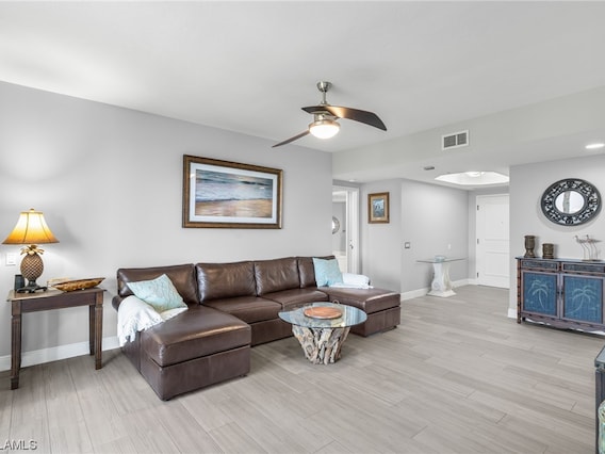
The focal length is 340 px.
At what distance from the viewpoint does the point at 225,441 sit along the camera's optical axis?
211 cm

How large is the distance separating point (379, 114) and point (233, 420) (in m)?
3.33

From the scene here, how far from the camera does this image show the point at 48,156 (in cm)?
337

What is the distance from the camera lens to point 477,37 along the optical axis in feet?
7.66

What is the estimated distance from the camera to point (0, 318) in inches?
123

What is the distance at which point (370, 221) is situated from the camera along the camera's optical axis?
6.65 m

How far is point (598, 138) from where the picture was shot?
11.3ft

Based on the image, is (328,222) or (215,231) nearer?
(215,231)

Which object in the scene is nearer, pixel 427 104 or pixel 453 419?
pixel 453 419

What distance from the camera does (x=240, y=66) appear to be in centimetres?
279

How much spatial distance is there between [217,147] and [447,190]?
16.6 ft

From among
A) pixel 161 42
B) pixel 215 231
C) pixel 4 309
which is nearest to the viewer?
pixel 161 42

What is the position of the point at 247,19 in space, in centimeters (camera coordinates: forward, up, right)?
(217, 133, -35)

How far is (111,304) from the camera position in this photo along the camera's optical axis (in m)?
3.70

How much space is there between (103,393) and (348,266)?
199 inches

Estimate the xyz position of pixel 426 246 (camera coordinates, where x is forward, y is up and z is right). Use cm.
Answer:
(667, -39, 248)

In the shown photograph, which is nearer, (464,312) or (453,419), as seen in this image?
(453,419)

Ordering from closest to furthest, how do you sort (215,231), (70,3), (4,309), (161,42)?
(70,3)
(161,42)
(4,309)
(215,231)

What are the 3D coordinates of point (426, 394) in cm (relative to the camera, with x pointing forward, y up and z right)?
(268, -134, 100)

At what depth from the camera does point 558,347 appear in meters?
3.74

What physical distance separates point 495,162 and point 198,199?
4.07 m

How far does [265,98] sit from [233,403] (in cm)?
281

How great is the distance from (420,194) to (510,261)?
2.08 m
